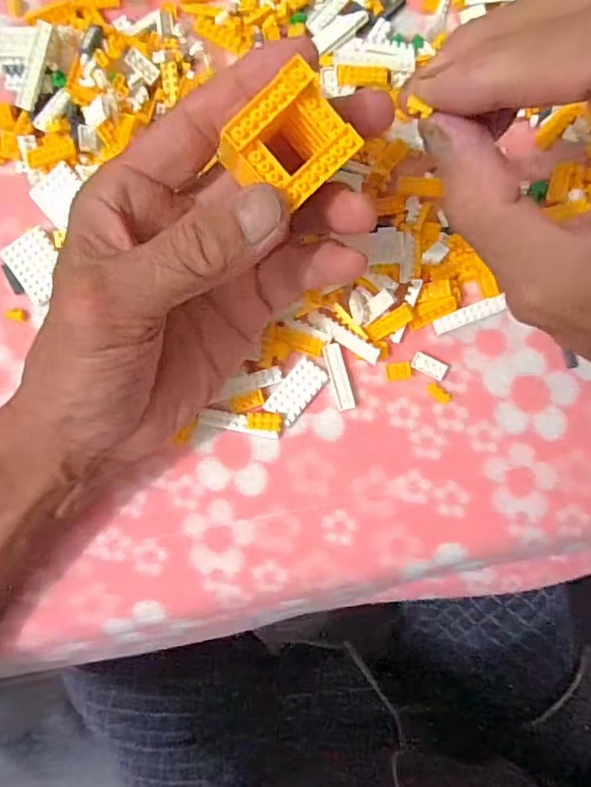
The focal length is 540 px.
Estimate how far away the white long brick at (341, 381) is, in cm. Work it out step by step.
Endpoints: (328, 343), (347, 410)
True span ≈ 3.4 cm
Span in pixels = √((347 - 328)² + (410 - 343)²) = 70 px
Depth = focal length × true span / span in pixels = 540 × 3.4 / 70 = 26.2 cm
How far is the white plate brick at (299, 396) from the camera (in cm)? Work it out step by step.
Endpoints: (313, 361), (271, 413)
True span ≈ 3.2 cm
Span in pixels = √((313 - 271)² + (413 - 361)²) = 67 px
Depth = focal length × true span / span in pixels = 540 × 3.2 / 67 = 25.8 cm
